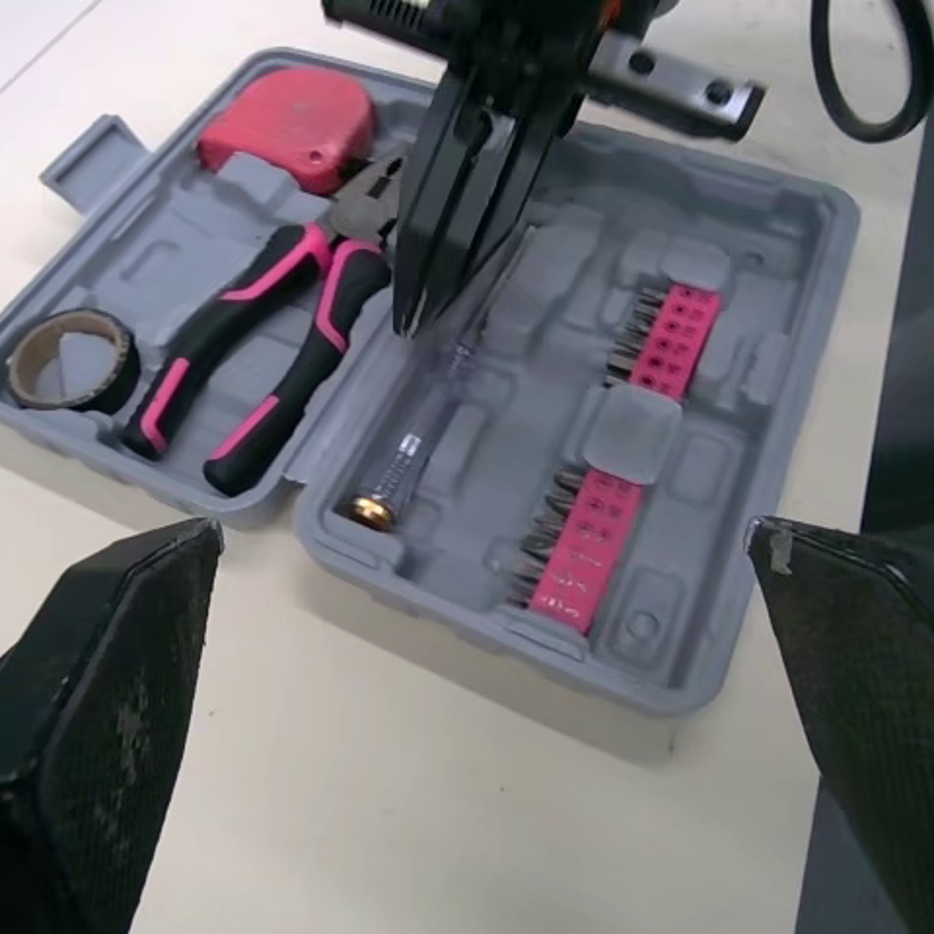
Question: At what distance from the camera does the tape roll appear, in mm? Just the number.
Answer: 249

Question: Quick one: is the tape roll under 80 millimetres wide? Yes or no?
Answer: Yes.

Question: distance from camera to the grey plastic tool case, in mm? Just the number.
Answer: 276

